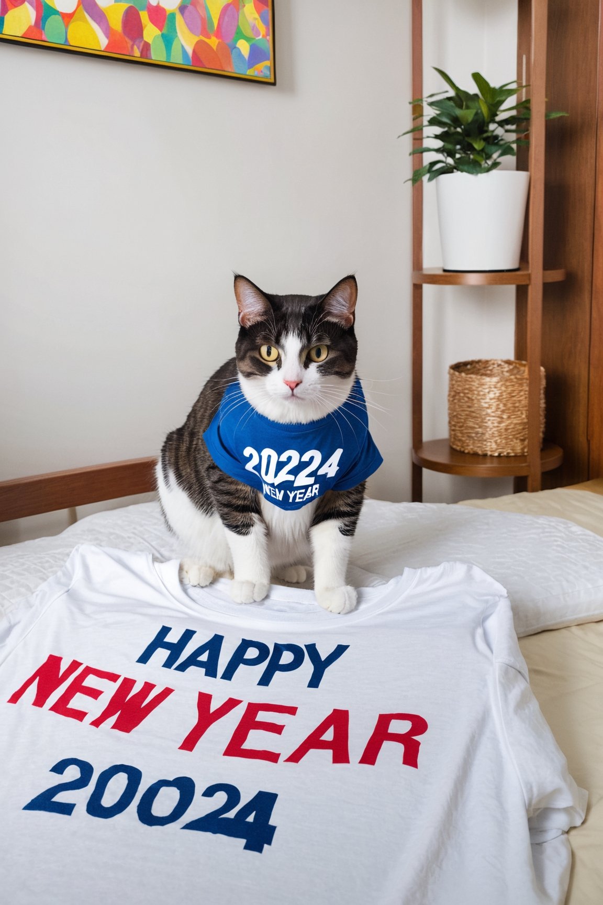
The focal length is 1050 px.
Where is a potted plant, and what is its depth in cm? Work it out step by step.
Pixel: (473, 157)
Edge pixels: (473, 73), (483, 269)
Span in pixels = sqrt((483 - 473)^2 + (269 - 73)^2) = 196 px
Physical span: about 31.1 cm
Distance = focal length * physical span / span in pixels = 1050 * 31.1 / 196 = 166.6 cm
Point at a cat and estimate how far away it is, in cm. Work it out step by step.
Pixel: (268, 408)
Edge pixels: (246, 601), (303, 297)
Span in pixels = sqrt((303 - 246)^2 + (601 - 297)^2) = 309 px
Physical span: about 34.1 cm
Distance = focal length * physical span / span in pixels = 1050 * 34.1 / 309 = 115.9 cm
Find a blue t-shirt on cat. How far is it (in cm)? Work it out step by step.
Pixel: (294, 450)
Edge pixels: (205, 442), (380, 455)
Span in pixels = sqrt((380 - 205)^2 + (455 - 442)^2) = 175 px
Physical span: about 19.1 cm
Distance = focal length * physical span / span in pixels = 1050 * 19.1 / 175 = 114.6 cm
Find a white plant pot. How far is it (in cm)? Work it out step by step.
Pixel: (482, 219)
Edge pixels: (472, 269), (492, 170)
Span in pixels = sqrt((492 - 472)^2 + (269 - 170)^2) = 101 px
Physical span: about 16.1 cm
Distance = focal length * physical span / span in pixels = 1050 * 16.1 / 101 = 167.4 cm
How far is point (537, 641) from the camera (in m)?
1.185
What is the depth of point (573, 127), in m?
1.752
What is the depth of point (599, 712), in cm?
107.2
